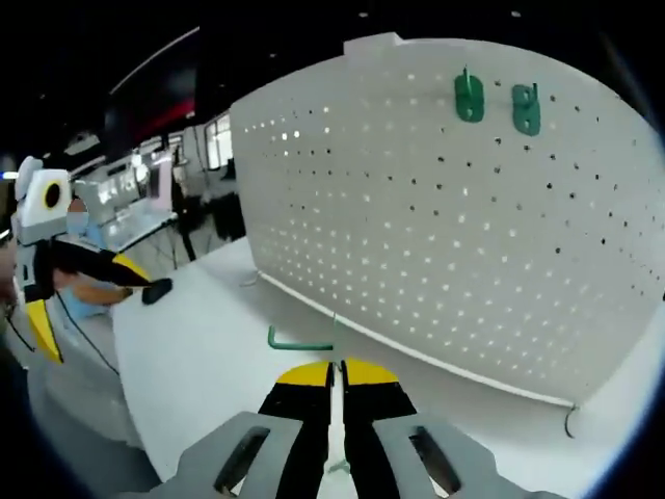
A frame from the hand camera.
the depth at the surface at <423, 256> (cm)?
21.7 cm
the depth at the surface at <241, 297> (cm)?
41.0 cm
the depth at the surface at <283, 384> (cm)?
7.7 cm
the depth at the surface at <477, 237> (cm)?
17.2 cm
